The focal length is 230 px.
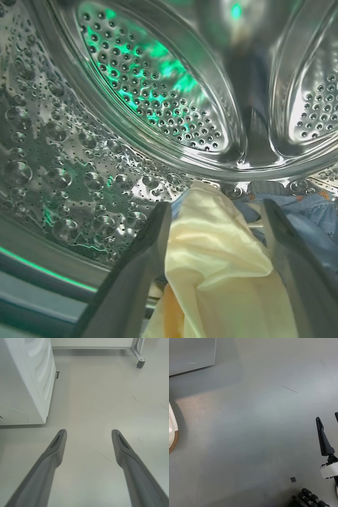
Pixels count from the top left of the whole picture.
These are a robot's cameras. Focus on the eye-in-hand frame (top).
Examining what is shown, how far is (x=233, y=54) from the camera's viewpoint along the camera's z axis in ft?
0.818

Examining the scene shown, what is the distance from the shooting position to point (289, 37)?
224 millimetres

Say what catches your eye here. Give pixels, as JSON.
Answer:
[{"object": "drum", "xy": [28, 155]}]

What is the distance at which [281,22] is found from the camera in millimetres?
216

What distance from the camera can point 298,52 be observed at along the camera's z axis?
0.233 metres

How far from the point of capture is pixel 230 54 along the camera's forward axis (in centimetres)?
25.0

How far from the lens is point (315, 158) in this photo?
0.274 metres

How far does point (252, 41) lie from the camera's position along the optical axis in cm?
23.4
